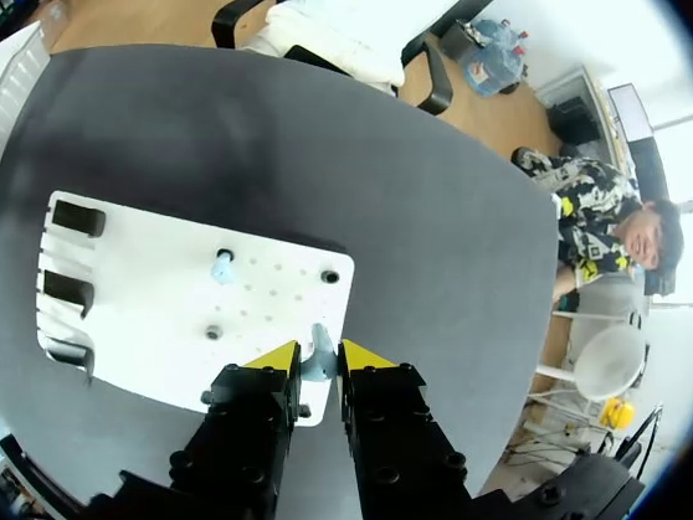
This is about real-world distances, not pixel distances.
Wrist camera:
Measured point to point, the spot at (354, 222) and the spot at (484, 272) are 170 millimeters apart.
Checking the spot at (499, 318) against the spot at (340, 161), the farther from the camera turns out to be the spot at (499, 318).
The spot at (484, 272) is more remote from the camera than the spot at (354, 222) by 53 millimeters.
